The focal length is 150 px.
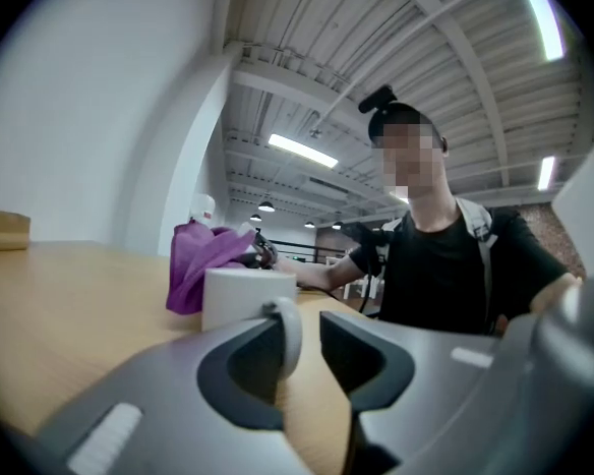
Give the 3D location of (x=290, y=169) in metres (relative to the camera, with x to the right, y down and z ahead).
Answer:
(-0.140, -1.485, 3.167)

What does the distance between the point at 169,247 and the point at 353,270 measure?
1.15 metres

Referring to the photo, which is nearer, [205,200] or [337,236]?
[205,200]

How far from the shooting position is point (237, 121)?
2117 millimetres

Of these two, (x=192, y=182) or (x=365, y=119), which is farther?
(x=365, y=119)

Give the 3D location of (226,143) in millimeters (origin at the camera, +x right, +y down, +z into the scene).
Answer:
(-1353, -1806, 2522)

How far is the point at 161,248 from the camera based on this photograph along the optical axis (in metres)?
0.78

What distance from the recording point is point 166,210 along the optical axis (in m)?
0.77

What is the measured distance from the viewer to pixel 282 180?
3.96 meters

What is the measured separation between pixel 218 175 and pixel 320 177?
223.0 cm

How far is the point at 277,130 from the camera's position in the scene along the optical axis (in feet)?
7.63

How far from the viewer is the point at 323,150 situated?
272.0 centimetres

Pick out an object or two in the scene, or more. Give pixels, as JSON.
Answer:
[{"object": "handle", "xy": [290, 330]}, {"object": "person", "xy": [451, 253]}]

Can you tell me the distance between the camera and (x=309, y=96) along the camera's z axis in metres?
1.33

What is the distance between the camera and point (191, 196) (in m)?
1.16

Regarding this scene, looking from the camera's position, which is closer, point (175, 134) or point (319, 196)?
point (175, 134)

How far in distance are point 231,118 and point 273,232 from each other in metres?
2.89

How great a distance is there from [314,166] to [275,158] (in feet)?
3.01
